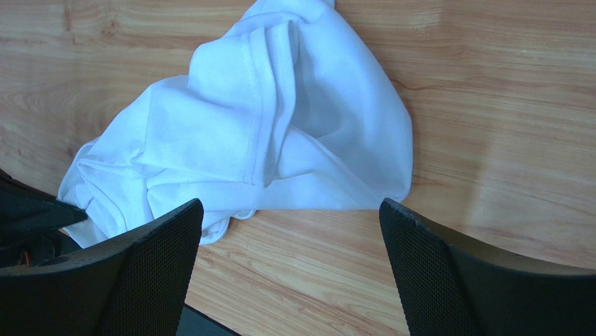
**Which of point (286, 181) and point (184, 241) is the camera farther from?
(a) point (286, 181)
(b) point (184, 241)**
a

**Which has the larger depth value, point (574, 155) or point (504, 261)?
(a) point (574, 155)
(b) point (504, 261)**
a

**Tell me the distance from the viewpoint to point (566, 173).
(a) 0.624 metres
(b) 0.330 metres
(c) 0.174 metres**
c

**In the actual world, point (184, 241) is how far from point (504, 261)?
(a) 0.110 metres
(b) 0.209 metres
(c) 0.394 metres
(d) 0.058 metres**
a

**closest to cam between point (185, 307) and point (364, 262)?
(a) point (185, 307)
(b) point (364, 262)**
b

